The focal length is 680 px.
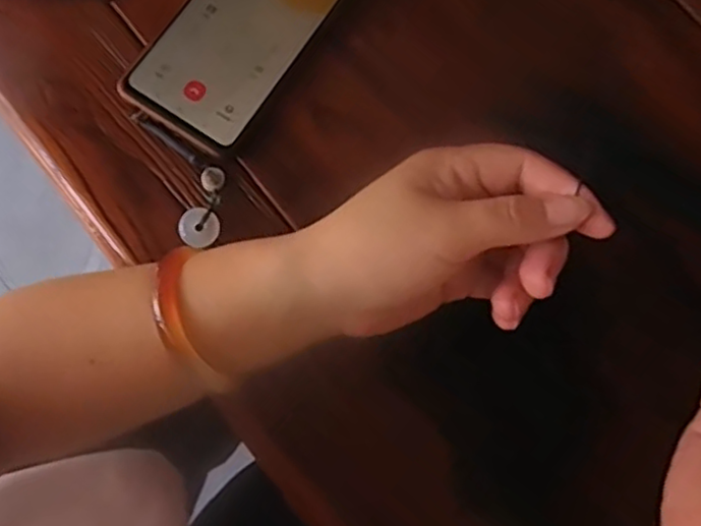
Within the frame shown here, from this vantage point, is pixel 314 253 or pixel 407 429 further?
pixel 407 429

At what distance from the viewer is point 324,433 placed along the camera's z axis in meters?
0.406

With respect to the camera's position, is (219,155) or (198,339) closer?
(198,339)

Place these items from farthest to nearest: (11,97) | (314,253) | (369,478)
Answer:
(369,478) > (11,97) > (314,253)

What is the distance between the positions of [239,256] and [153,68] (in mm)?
134

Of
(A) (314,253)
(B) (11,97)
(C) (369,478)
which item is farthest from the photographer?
(C) (369,478)

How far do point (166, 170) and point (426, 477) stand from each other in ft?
0.735

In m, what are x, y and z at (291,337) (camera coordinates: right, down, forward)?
(-0.027, 0.032, 0.300)

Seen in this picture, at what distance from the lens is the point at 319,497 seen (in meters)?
0.398

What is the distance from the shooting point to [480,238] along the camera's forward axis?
0.888 feet

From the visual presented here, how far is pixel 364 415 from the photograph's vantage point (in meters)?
0.410

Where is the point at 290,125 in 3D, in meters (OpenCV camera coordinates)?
(-0.034, -0.077, 0.375)

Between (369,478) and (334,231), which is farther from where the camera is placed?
(369,478)

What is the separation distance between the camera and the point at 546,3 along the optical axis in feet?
1.363

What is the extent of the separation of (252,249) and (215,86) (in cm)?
11.7

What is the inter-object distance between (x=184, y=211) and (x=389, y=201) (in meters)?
0.130

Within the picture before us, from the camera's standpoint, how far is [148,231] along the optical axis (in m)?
0.355

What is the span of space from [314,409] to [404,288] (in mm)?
152

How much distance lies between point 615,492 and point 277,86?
27.3 centimetres

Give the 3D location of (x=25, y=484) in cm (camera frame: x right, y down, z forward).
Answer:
(-19.7, 13.5, 39.8)

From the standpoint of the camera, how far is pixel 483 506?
0.392 meters

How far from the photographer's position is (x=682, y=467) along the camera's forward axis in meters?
0.315

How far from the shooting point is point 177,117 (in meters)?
0.359
